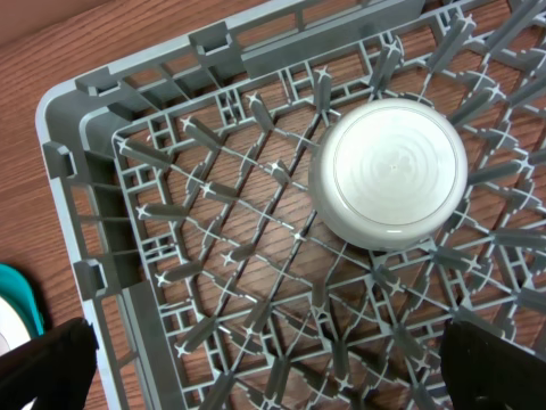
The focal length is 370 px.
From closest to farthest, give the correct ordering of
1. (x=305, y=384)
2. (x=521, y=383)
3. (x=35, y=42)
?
(x=521, y=383), (x=305, y=384), (x=35, y=42)

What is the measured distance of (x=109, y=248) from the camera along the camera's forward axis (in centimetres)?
30.8

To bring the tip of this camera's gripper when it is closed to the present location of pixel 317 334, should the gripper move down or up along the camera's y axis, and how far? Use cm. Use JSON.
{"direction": "down", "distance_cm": 8.1}

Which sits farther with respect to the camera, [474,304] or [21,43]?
[21,43]

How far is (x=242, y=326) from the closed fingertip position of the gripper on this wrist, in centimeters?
26.0

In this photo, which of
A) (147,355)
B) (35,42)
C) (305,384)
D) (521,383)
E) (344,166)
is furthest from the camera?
(35,42)

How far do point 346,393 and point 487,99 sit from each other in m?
0.273

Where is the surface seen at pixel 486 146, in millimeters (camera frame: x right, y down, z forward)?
(189, -52, 327)

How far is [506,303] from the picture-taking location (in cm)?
31.2

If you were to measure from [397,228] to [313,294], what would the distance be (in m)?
0.113

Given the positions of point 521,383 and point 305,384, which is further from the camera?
point 305,384

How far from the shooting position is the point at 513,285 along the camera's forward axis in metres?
0.310

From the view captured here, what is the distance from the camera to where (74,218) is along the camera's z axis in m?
0.275

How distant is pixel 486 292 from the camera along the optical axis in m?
0.315

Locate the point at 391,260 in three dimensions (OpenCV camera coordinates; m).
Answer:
(0.104, 0.048, 0.326)

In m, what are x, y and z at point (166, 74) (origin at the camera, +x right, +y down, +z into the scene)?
(-0.087, -0.106, 0.299)

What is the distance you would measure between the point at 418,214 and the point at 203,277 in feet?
0.669

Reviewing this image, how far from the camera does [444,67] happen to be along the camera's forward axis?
1.054 ft

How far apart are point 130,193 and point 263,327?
7.03 inches

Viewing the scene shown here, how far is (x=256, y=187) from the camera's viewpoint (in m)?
0.352

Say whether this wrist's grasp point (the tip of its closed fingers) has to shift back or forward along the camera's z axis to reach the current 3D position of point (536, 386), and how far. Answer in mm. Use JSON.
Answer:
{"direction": "back", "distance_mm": 31}

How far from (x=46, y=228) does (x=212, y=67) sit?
0.246m

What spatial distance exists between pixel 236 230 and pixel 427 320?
0.187 meters

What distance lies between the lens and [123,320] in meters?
0.301

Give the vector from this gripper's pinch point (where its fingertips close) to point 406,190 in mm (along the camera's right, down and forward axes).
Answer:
(90, -44, 151)

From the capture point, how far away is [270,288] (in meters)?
0.342
